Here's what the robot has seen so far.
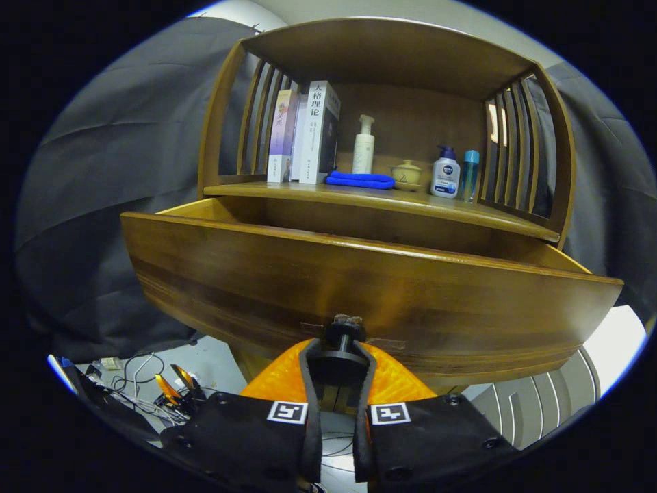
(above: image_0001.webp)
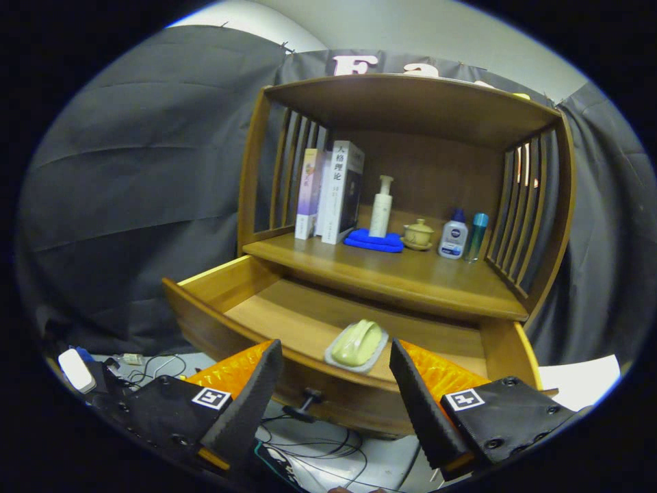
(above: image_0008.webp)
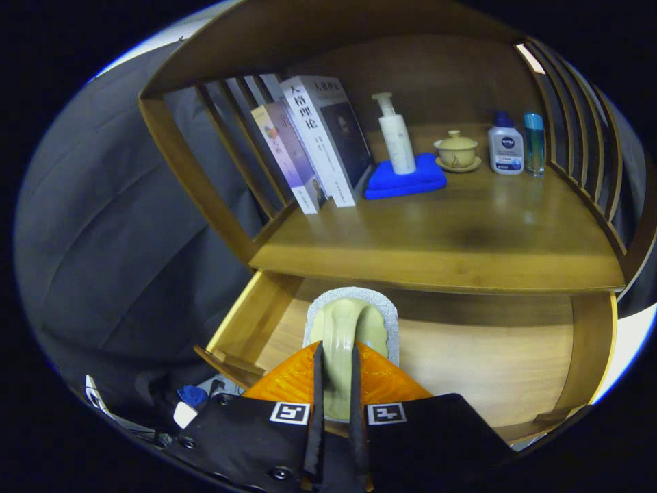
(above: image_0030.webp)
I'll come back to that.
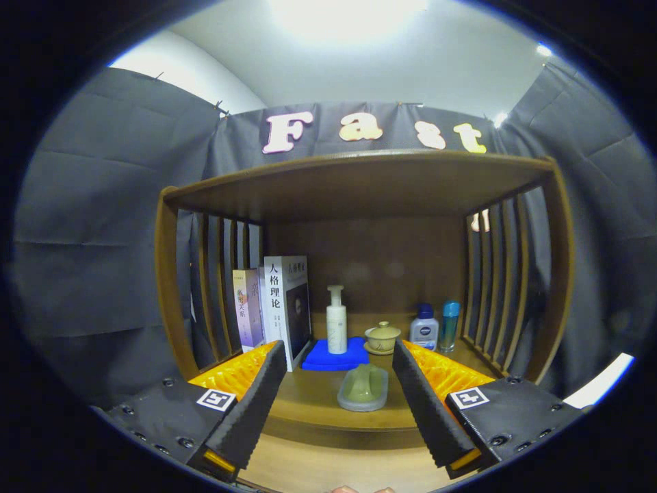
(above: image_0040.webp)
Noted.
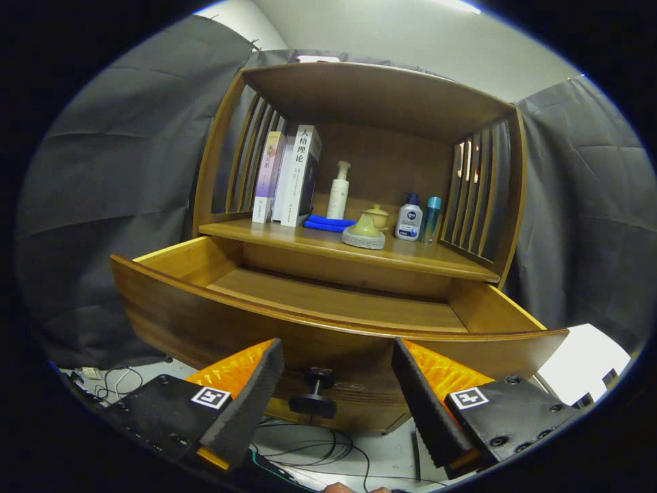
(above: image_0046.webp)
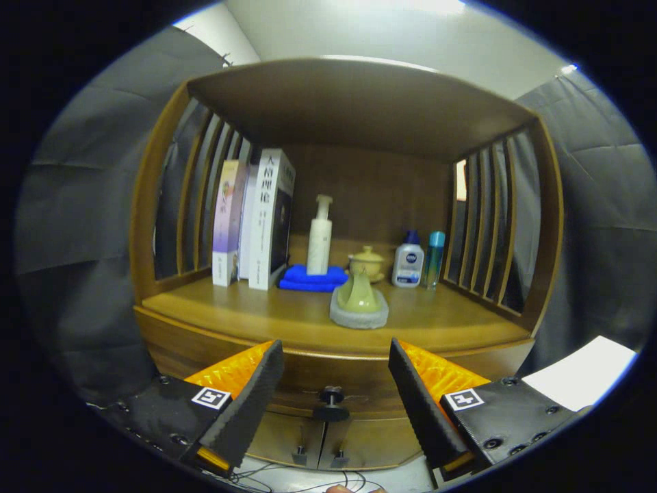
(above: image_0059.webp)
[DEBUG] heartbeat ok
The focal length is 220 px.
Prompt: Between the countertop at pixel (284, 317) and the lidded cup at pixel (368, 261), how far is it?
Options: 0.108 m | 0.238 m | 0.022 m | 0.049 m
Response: 0.238 m

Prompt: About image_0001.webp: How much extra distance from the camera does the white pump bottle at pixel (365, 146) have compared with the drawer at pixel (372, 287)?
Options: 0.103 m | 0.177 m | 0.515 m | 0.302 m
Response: 0.302 m

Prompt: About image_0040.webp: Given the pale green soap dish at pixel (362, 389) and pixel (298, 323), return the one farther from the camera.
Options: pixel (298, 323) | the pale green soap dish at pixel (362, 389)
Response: pixel (298, 323)

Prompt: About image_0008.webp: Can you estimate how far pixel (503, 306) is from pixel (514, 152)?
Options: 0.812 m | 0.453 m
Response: 0.453 m

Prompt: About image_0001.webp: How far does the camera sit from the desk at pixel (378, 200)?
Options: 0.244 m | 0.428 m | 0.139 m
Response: 0.244 m

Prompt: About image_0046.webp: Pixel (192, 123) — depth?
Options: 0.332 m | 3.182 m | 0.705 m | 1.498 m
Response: 0.705 m

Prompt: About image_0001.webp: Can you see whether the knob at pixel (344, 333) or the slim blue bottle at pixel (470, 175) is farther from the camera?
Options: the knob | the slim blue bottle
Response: the slim blue bottle

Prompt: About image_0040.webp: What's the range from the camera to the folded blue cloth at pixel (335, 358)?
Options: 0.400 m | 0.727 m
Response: 0.400 m

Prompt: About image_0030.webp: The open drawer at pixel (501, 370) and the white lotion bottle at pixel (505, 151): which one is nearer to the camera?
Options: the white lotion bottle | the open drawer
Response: the open drawer

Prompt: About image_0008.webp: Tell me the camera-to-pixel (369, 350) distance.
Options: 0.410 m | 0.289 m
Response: 0.289 m

